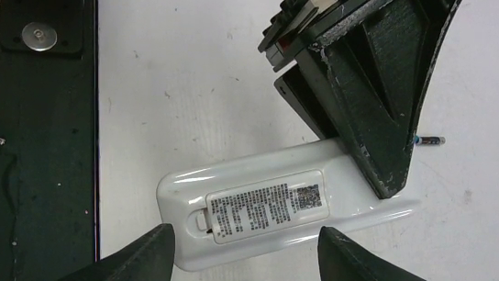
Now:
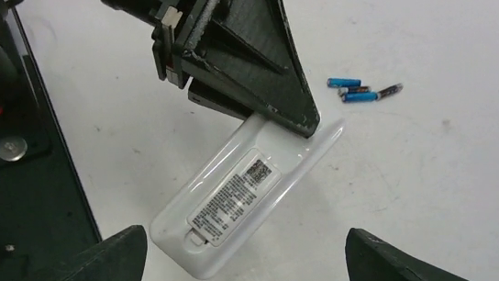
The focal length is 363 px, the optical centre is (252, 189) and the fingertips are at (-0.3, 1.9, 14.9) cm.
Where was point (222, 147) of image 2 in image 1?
[284, 150]
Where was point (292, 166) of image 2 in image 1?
[344, 214]
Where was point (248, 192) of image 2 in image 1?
[284, 210]
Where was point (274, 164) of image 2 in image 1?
[328, 201]
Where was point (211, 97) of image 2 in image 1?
[300, 96]
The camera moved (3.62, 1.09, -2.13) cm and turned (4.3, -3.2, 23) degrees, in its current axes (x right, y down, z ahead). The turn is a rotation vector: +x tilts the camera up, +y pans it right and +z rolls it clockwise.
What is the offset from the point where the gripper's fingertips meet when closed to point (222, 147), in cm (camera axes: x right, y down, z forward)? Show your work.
Same point in image 1: (284, 150)
Lens distortion: small
Without the rotation = (284, 150) rotated by (-4.3, 3.2, -23) degrees = (291, 163)
Parallax in x = 291 − 222 = 69 px
Pixels from centre = 291 − 252 = 39 px
Depth = (focal length × move right − pixels from centre × move ahead) ÷ parallax = (363 × 3.62 − 39 × (-2.13)) ÷ 69 = (1314.06 − (-83.07)) ÷ 69 = 1397.13 ÷ 69 = 20.2 cm
Right of the camera = (x − centre x) × depth ÷ focal length = (222 − 252) × 20.2 ÷ 363 = -1.7 cm
Down from the camera = (y − centre y) × depth ÷ focal length = (147 − 189) × 20.2 ÷ 363 = -2.3 cm
From the fingertips = (right, down, depth) − fingertips = (-1.7, -2.3, 20.2) − (-0.3, 1.9, 14.9) = (-1.4, -4.2, 5.3) cm
Between the fingers? no
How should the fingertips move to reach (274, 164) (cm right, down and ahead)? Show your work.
Same point in image 1: (328, 201)
Lens distortion: small
Without the rotation = (328, 201) rotated by (-4.3, 3.2, -23) degrees = (353, 193)
Parallax in x = 353 − 274 = 79 px
Pixels from centre = 353 − 252 = 101 px
Depth = (focal length × move right − pixels from centre × move ahead) ÷ parallax = (363 × 3.62 − 101 × (-2.13)) ÷ 79 = (1314.06 − (-215.13)) ÷ 79 = 1529.19 ÷ 79 = 19.4 cm
Right of the camera = (x − centre x) × depth ÷ focal length = (274 − 252) × 19.4 ÷ 363 = 1.2 cm
Down from the camera = (y − centre y) × depth ÷ focal length = (164 − 189) × 19.4 ÷ 363 = -1.3 cm
From the fingertips = (right, down, depth) − fingertips = (1.2, -1.3, 19.4) − (-0.3, 1.9, 14.9) = (1.5, -3.2, 4.5) cm
Between the fingers? no
